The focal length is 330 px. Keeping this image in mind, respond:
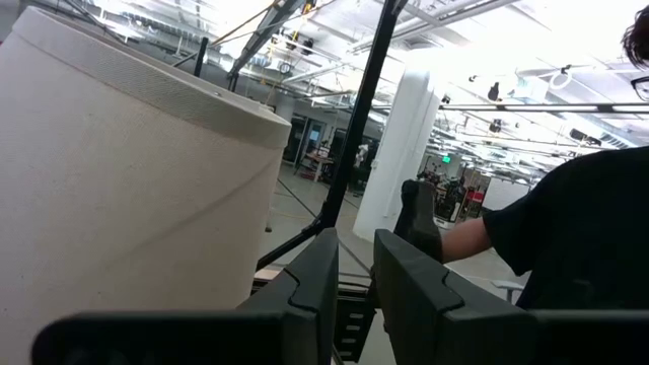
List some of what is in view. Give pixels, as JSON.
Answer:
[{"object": "dark sleeve", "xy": [523, 223]}]

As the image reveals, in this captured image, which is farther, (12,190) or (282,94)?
(282,94)

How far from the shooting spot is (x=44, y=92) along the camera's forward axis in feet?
0.44

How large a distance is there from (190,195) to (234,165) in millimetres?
27

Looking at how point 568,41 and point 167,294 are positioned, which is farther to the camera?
point 568,41

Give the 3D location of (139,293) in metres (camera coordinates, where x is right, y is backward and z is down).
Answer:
(-0.094, -0.164, 0.054)

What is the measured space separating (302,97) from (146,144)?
16.101 feet

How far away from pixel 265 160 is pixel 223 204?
34 millimetres

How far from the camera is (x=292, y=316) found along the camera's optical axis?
35mm

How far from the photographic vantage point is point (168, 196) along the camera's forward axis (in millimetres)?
155

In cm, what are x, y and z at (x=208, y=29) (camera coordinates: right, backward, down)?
(-161.2, -442.7, -211.7)

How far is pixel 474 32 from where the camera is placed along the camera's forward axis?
3.31m

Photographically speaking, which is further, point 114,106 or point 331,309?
point 114,106

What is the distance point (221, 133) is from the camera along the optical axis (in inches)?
6.24

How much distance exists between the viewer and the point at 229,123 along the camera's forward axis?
159 millimetres

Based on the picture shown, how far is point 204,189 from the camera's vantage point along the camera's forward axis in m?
0.17

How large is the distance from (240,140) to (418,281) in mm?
125

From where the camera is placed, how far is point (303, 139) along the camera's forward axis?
16.176 feet
